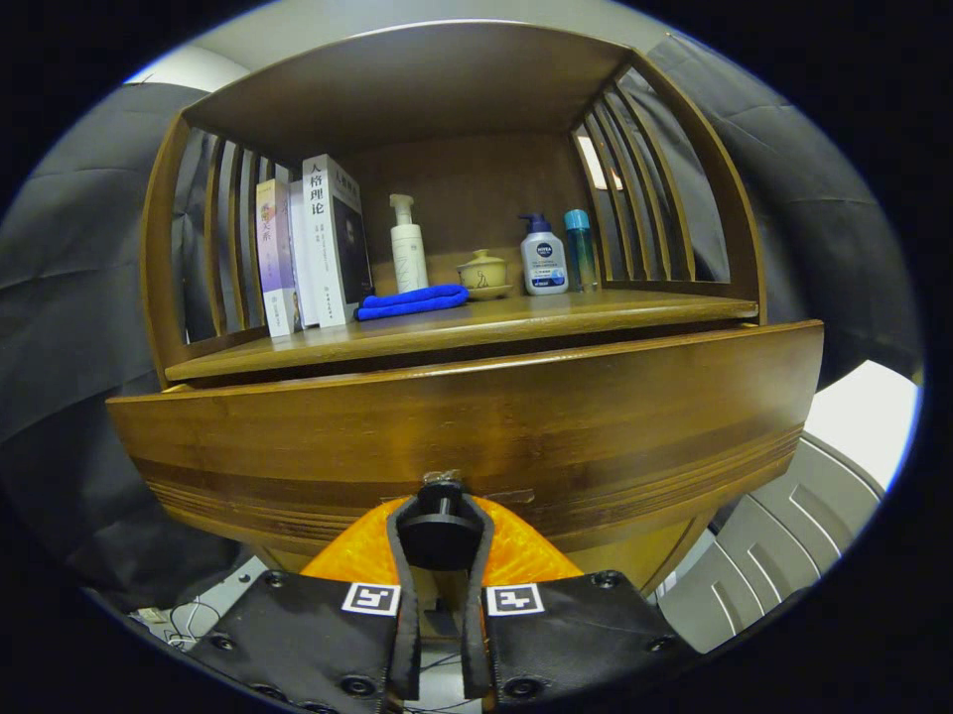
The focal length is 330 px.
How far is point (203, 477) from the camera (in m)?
0.16
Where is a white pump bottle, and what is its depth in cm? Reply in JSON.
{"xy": [407, 236], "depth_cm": 41.2}
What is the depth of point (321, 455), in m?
0.15
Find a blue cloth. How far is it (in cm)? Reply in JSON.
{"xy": [443, 296], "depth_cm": 38.3}
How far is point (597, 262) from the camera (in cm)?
49.7
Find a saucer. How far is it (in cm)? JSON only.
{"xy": [482, 294], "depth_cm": 44.1}
